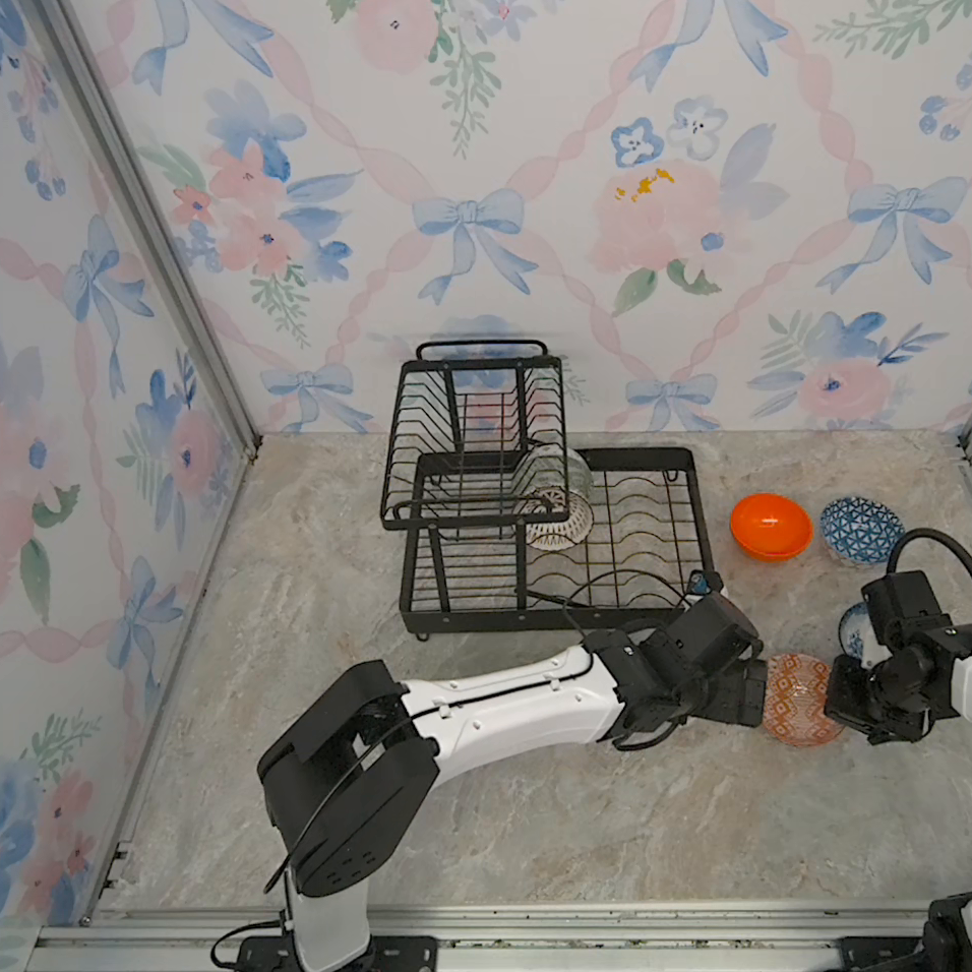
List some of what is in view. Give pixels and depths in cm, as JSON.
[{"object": "green geometric pattern bowl", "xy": [574, 472], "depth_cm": 110.2}, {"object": "orange plastic bowl", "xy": [769, 528], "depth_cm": 106.8}]
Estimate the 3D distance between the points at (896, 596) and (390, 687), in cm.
48.9
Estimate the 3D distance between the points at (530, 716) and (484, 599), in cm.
51.7
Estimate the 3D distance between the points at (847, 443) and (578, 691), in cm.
83.0
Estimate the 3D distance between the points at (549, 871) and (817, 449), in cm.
75.7
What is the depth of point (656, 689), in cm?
60.8
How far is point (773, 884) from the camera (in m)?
0.81
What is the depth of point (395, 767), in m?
0.45
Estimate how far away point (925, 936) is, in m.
0.69
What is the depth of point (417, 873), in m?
0.82
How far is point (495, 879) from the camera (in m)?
0.82
